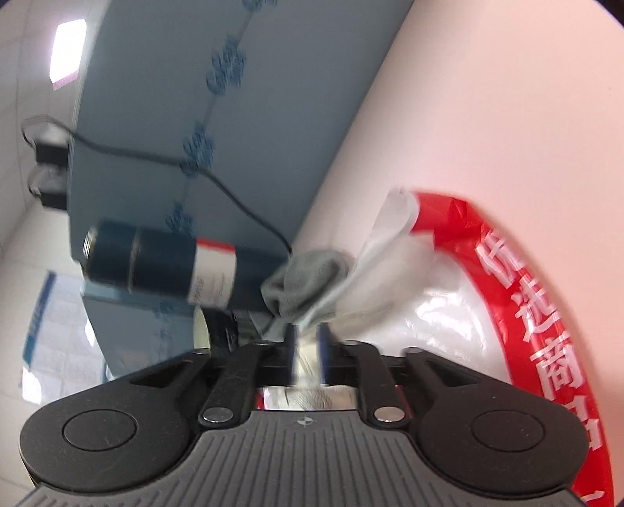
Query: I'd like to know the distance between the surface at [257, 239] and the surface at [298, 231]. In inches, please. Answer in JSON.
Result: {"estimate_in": 2.0}
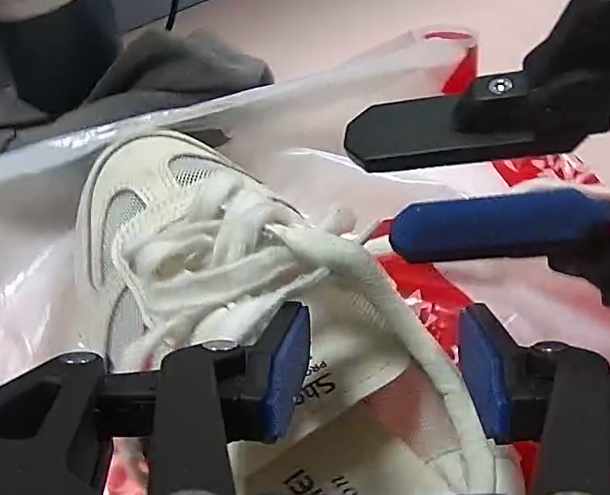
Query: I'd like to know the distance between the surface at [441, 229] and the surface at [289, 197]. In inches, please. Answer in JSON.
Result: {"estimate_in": 4.6}
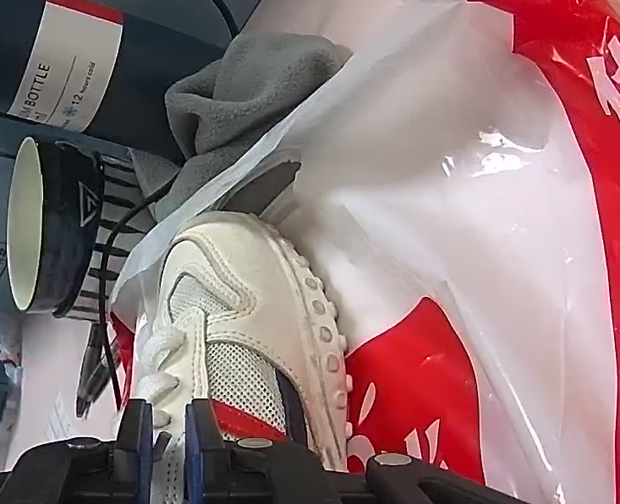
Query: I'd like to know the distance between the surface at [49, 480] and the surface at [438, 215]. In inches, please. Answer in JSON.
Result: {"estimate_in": 5.4}
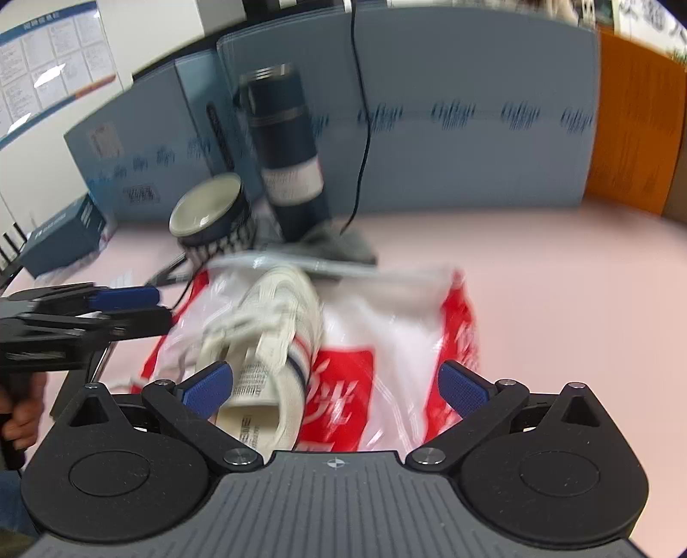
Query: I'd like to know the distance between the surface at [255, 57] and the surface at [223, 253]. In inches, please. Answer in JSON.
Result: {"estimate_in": 9.8}
